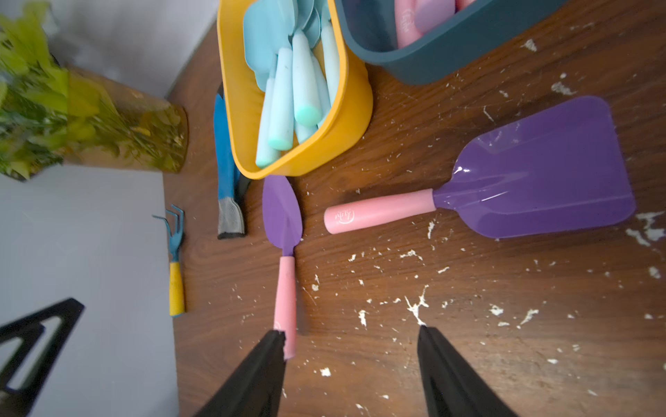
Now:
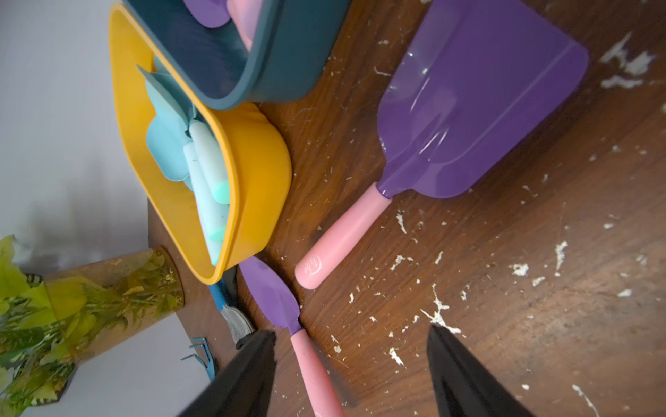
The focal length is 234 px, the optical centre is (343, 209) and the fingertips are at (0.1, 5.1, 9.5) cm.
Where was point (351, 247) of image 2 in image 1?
[381, 223]
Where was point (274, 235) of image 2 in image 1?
[312, 171]
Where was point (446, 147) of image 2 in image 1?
[500, 201]
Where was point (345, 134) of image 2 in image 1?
[427, 137]
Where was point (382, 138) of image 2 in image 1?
[458, 163]
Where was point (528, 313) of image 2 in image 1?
[483, 340]
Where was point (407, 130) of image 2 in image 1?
[478, 170]
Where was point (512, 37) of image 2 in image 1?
[594, 163]
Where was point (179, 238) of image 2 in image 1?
[233, 122]
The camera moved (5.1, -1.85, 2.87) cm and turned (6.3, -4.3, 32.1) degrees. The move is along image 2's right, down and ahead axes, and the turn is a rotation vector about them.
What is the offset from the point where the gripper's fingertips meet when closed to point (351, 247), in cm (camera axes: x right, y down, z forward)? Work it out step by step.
Same point in image 1: (381, 223)
Lens distortion: small
With the camera's turn undone = (381, 223) rotated by (-6.3, 4.3, -32.1) degrees = (408, 220)
Disparity in x = 408 - 351 = 57 px
Pixels from centre = 408 - 343 = 65 px
Depth = (focal length · move right - pixels from centre · move ahead) / disparity = (234 · 5.1 - 65 · 2.87) / 57 = (1193.4 - 186.55) / 57 = 1006.85 / 57 = 17.7 cm
Right of the camera = (x - centre x) · depth / focal length = (351 - 343) · 17.7 / 234 = 0.6 cm
Down from the camera = (y - centre y) · depth / focal length = (247 - 209) · 17.7 / 234 = 2.9 cm
From the fingertips = (right, down, depth) - fingertips = (0.6, 2.9, 17.7) - (0.1, 5.1, 9.5) = (0.5, -2.2, 8.2) cm
Between the fingers? no
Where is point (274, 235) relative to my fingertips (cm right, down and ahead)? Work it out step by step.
Same point in image 1: (312, 171)
Lens distortion: small
With the camera's turn undone = (312, 171) rotated by (-6.3, 4.3, -32.1) degrees = (321, 213)
Disparity in x = 321 - 274 = 47 px
Pixels from centre = 321 - 343 = -22 px
Depth = (focal length · move right - pixels from centre · move ahead) / disparity = (234 · 5.1 - (-22) · 2.87) / 47 = (1193.4 - (-63.14)) / 47 = 1256.54 / 47 = 26.7 cm
Right of the camera ≈ -7.9 cm
Down from the camera ≈ 2.8 cm
From the fingertips = (right, down, depth) - fingertips = (-7.9, 2.8, 26.7) - (0.1, 5.1, 9.5) = (-8.0, -2.3, 17.2) cm
Between the fingers? no
